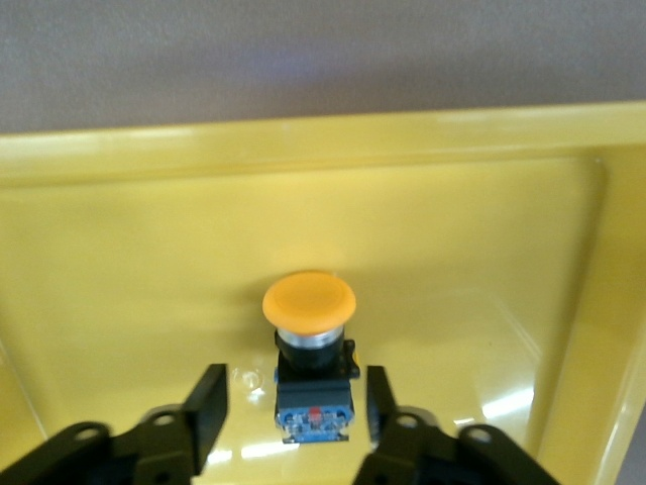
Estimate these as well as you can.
The direct distance between the yellow-capped black button at pixel (311, 349) and pixel (77, 379) works out to 5.1 in.
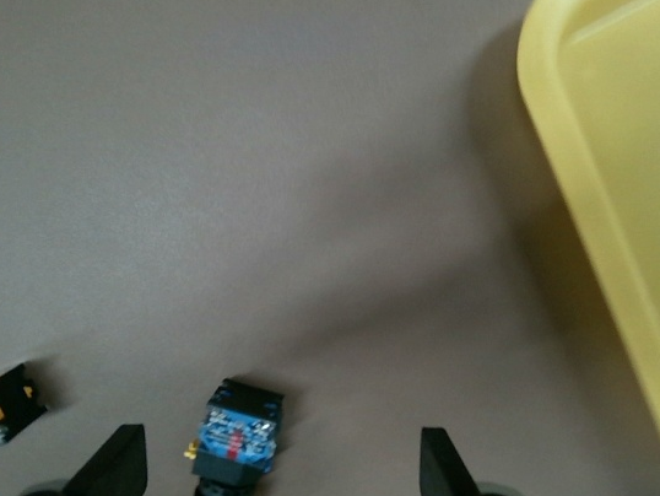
The direct distance between the yellow tray at pixel (623, 204) and the yellow-capped button at pixel (230, 463) works out to 8.3 in.
